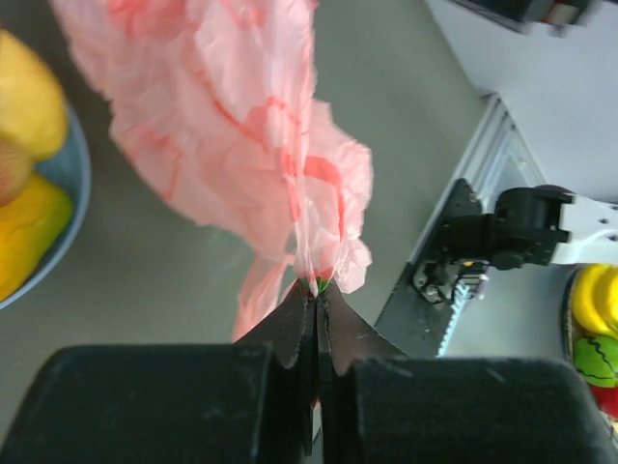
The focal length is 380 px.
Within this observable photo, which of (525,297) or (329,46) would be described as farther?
(525,297)

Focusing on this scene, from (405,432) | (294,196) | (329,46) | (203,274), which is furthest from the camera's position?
(329,46)

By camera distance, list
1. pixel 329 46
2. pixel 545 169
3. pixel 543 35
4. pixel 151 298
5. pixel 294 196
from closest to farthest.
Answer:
pixel 294 196
pixel 151 298
pixel 329 46
pixel 543 35
pixel 545 169

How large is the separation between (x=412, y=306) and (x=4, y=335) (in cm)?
40.2

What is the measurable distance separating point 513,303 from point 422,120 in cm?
35.0

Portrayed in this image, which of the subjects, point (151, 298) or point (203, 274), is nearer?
point (151, 298)

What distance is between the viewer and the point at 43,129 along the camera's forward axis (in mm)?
211

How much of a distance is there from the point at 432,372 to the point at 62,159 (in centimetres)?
28.7

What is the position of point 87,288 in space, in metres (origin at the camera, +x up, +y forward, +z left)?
(-0.040, 0.270, 0.164)

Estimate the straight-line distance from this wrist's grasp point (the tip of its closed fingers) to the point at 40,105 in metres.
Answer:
0.19

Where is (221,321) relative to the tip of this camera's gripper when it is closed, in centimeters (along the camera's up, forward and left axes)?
(-5.8, 18.0, 8.2)

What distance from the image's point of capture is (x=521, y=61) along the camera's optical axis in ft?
1.97

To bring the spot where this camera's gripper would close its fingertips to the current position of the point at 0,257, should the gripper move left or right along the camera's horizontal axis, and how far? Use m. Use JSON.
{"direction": "left", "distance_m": 0.165}

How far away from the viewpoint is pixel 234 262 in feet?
1.12

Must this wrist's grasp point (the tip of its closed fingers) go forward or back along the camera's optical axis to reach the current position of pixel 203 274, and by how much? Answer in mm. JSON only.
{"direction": "forward", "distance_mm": 174}

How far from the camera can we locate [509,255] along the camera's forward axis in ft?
1.37

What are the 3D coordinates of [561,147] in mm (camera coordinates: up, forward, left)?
(154, 676, -448)

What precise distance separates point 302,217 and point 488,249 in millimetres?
381

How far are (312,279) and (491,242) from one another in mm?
375

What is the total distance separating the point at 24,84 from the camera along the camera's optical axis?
19.9 cm

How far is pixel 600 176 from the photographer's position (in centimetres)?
67.5

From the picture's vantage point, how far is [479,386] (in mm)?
33

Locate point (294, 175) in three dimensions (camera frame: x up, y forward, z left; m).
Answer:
(0.021, 0.137, 0.007)

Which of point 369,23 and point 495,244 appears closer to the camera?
point 495,244

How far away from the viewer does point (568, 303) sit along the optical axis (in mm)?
682

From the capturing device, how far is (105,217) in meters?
0.28

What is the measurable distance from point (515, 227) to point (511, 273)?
26.5 centimetres
